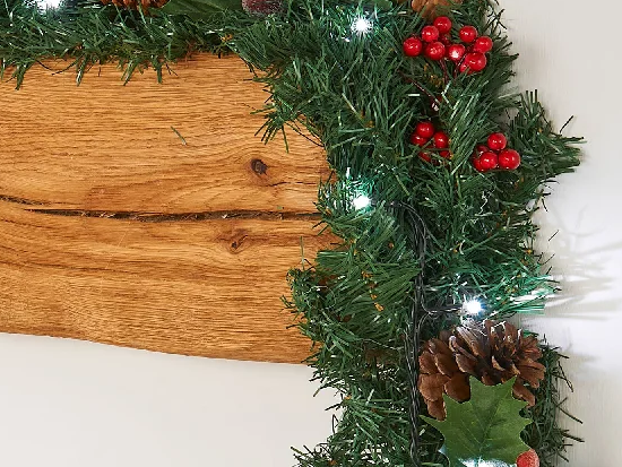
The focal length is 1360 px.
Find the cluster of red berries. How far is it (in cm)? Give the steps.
Pixel: (448, 48)
Opposite edges: (406, 39), (490, 51)
Span in pixels = √((490 - 406)² + (51 - 39)²) = 85 px
Physical span ≈ 4.3 cm
Distance from the camera = focal length · physical span / span in pixels = 1360 · 4.3 / 85 = 68.8 cm
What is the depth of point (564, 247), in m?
0.715
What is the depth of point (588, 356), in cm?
71.5
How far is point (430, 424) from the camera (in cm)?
70.4
